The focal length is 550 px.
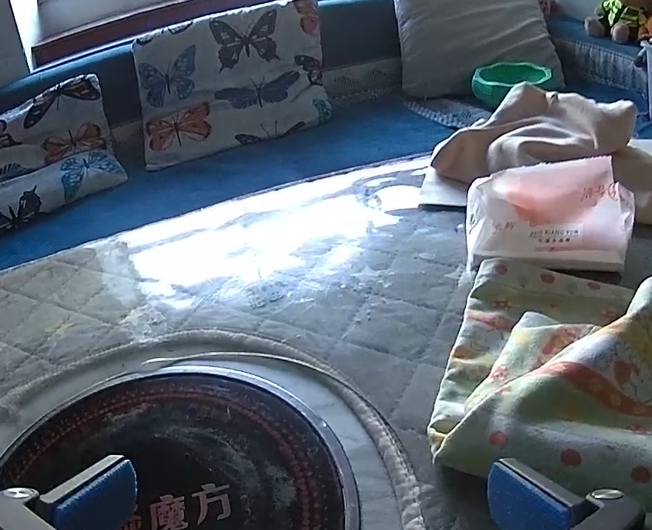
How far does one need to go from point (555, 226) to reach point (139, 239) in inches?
15.11

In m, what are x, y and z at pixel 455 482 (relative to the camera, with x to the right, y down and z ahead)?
(0.066, 0.109, 0.257)

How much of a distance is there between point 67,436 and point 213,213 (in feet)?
0.95

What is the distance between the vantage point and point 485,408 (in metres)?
0.25

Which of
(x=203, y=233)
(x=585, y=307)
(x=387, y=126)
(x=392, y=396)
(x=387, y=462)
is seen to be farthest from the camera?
(x=387, y=126)

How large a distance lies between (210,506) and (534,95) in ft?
1.70

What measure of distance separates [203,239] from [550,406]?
1.177ft

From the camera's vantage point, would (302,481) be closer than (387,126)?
Yes

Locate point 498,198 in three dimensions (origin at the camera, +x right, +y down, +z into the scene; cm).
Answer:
(12.9, -5.2, 39.9)

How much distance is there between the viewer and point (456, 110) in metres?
1.71

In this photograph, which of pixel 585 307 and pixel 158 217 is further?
pixel 158 217

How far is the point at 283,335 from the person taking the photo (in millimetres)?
376

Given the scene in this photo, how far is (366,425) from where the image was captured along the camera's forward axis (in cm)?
29.9

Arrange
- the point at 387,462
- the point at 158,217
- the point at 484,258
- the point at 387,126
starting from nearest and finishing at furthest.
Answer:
the point at 387,462 → the point at 484,258 → the point at 158,217 → the point at 387,126

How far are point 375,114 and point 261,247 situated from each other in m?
1.38

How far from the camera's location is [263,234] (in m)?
0.50

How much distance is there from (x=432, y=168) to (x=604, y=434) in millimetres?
383

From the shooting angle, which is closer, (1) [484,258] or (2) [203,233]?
(1) [484,258]

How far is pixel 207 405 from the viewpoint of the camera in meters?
0.33

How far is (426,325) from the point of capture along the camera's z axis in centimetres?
36.6

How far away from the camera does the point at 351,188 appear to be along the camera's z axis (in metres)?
0.56

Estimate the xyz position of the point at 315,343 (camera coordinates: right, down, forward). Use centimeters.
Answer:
(-0.7, 5.2, 36.4)

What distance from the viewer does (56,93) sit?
1572 millimetres
